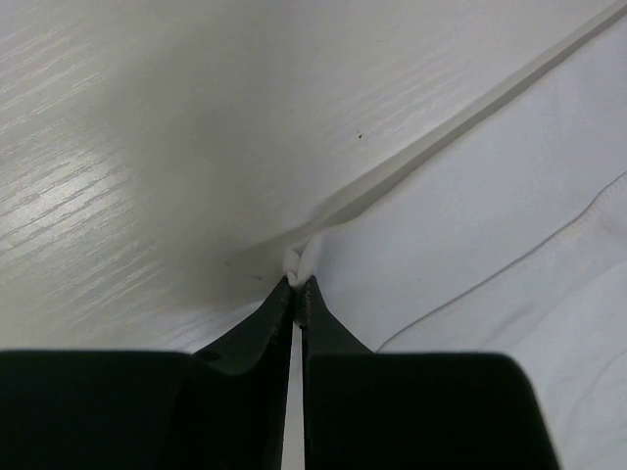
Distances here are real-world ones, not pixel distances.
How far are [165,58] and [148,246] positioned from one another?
0.06 meters

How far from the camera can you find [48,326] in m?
0.13

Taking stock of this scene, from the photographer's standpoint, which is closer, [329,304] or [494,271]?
[329,304]

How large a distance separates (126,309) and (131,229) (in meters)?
0.03

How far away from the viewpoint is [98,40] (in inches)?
4.25

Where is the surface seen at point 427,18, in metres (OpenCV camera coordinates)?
(0.040, -0.077, 0.134)

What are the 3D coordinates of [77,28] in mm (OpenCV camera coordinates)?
(-66, -58, 106)

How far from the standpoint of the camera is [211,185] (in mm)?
131

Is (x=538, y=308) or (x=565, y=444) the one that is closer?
(x=538, y=308)

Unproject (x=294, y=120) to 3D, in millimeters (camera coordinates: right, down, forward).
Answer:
(-7, -40, 132)

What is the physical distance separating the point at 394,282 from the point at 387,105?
0.07 metres

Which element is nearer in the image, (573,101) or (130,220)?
(130,220)

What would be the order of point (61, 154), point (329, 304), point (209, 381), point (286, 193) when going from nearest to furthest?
point (209, 381)
point (61, 154)
point (286, 193)
point (329, 304)

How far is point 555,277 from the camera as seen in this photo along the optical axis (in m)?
0.20

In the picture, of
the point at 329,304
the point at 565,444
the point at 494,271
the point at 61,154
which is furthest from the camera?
the point at 565,444

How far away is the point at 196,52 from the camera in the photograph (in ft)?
0.38

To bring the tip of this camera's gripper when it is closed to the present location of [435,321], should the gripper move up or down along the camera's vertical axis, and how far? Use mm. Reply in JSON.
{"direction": "down", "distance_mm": 23}

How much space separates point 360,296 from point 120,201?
0.10 m

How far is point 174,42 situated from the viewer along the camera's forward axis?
0.11 metres

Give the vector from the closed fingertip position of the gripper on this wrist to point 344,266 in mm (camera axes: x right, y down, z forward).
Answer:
(19, -5, 8)

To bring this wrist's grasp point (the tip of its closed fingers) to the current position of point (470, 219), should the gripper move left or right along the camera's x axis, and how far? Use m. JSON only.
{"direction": "right", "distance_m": 0.075}

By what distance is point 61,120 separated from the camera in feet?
0.37

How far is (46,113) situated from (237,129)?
5.5cm

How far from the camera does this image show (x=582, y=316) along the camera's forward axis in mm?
215

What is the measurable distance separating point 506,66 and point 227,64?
0.351 ft

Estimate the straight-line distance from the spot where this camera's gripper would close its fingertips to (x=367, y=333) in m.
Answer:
0.05

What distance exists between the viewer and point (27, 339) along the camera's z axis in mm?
129
